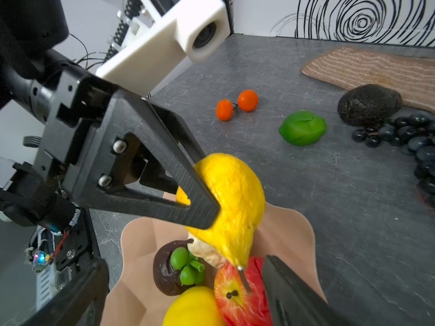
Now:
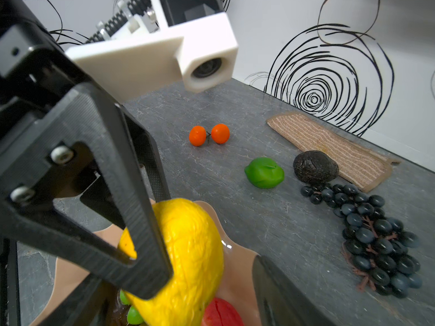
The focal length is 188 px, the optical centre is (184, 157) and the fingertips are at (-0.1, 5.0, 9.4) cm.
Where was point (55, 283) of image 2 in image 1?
[124, 262]
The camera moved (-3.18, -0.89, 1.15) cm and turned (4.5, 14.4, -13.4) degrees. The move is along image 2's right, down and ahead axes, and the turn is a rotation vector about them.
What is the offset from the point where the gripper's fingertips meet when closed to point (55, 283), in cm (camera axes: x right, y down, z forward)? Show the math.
Match in image 1: (124, 262)
Lens distortion: small, but non-square pixels can throw off triangulation
Estimated depth: about 20.6 cm
Right of the camera: about -14.1 cm
Down from the camera: about 12.9 cm
From the fingertips = (right, down, depth) - fingertips = (-14.1, 12.9, 20.6) - (-0.1, 5.0, 9.4) = (-14.0, 7.9, 11.2) cm
Between the fingers? no
